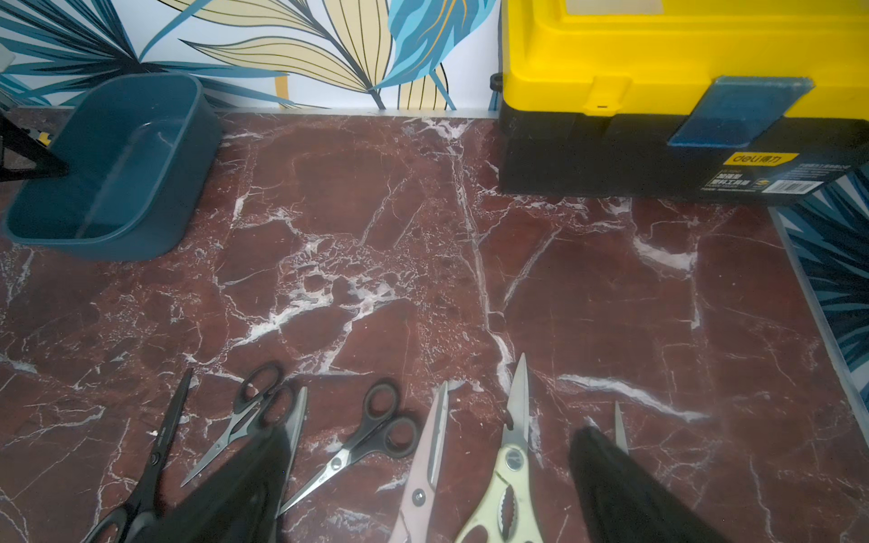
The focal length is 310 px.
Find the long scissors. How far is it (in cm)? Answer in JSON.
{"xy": [372, 440], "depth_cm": 27.6}
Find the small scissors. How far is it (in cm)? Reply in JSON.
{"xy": [240, 428], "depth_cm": 29.0}
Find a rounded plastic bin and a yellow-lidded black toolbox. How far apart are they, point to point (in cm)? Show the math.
Rounded plastic bin: at (137, 142), depth: about 45.7 cm
Yellow-lidded black toolbox: at (677, 98), depth: about 23.5 cm
Offset in the image plane: about 63.0 cm
Depth offset = 45.7 - 23.5 = 22.2 cm
Straight-line distance = sqrt(offset in the image plane^2 + depth offset^2) = sqrt(63.0^2 + 22.2^2) = 66.8 cm
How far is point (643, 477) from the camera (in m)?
0.071
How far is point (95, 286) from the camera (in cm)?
36.2
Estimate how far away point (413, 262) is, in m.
0.353
